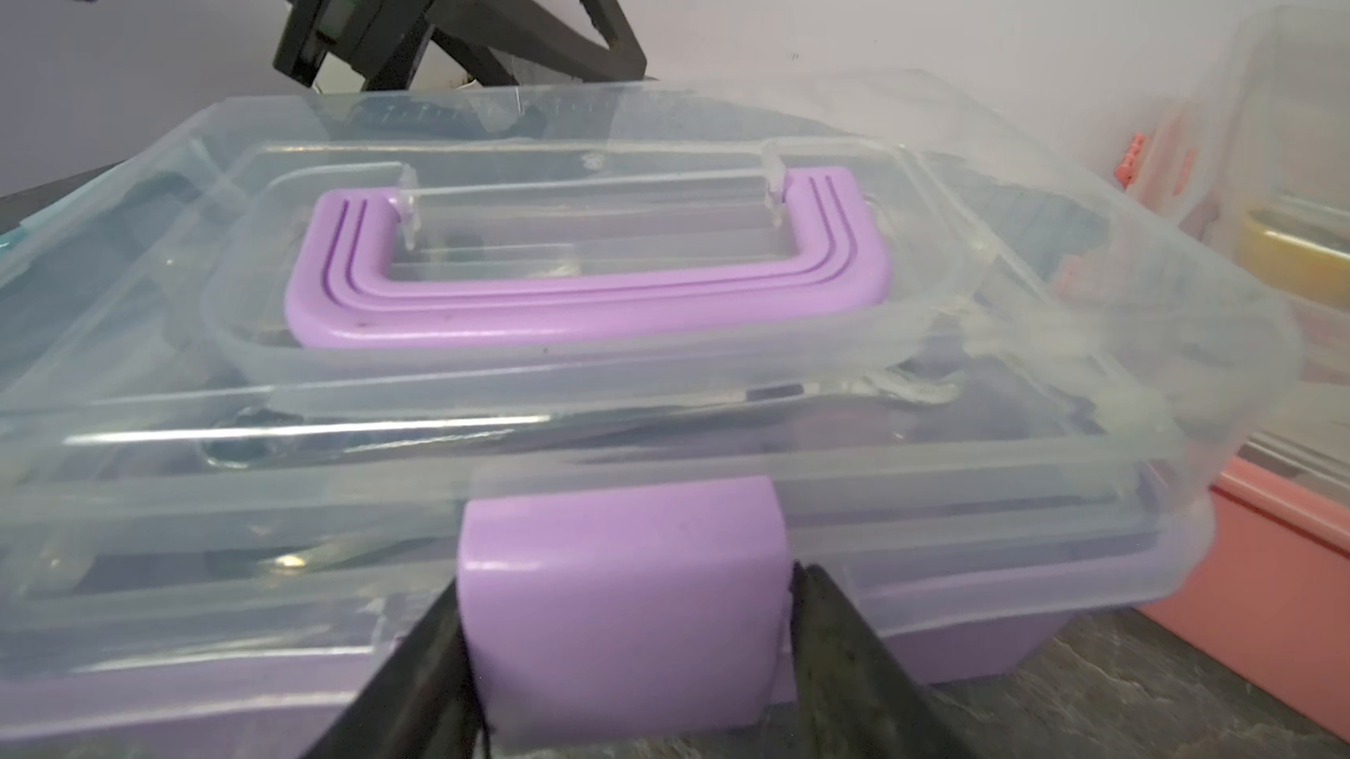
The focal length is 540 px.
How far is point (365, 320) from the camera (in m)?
0.098
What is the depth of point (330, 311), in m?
0.098
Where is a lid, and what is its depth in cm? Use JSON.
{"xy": [534, 335], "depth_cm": 9.7}
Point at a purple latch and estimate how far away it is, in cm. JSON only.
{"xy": [620, 590], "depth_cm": 7.3}
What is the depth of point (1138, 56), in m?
0.339
